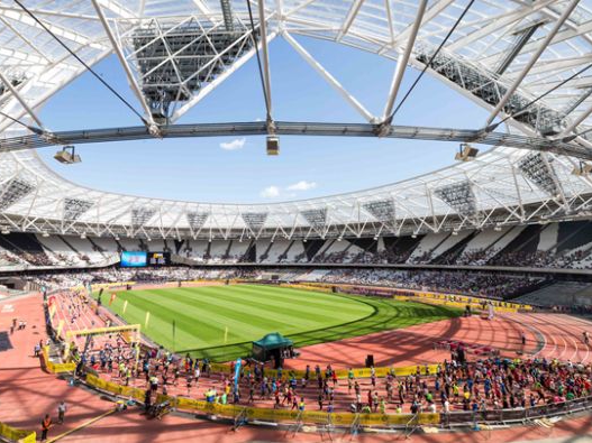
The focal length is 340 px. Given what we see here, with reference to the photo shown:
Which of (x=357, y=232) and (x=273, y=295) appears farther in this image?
(x=357, y=232)

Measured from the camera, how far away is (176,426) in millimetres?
13301

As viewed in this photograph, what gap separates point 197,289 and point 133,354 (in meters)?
35.4

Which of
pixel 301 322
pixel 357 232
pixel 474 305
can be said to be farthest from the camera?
pixel 357 232

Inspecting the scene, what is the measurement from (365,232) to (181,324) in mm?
48078

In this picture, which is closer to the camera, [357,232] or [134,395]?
[134,395]

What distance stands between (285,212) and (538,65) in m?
58.4

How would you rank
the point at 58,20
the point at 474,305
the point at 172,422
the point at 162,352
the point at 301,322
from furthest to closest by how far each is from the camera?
1. the point at 474,305
2. the point at 301,322
3. the point at 162,352
4. the point at 58,20
5. the point at 172,422

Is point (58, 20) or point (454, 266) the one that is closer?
point (58, 20)

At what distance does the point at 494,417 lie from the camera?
44.4 ft

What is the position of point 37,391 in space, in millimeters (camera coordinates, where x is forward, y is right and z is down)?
(16392, -12062, 8000)

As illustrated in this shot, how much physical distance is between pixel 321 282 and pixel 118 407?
2180 inches

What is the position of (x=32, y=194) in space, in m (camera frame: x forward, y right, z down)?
(51.71, -38.85, -3.96)

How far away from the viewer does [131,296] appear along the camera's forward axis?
47015 mm

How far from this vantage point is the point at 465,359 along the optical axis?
21636mm

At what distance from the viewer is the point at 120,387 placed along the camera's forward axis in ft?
52.0

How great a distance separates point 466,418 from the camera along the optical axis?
44.4ft

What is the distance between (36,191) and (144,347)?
3845 centimetres

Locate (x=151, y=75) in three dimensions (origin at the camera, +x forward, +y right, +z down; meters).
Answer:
(15.01, -6.24, -6.31)

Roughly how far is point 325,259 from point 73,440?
68.3 meters

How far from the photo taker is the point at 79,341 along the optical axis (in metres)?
25.3

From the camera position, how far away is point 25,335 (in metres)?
26.7

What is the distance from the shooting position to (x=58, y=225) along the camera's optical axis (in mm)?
67442
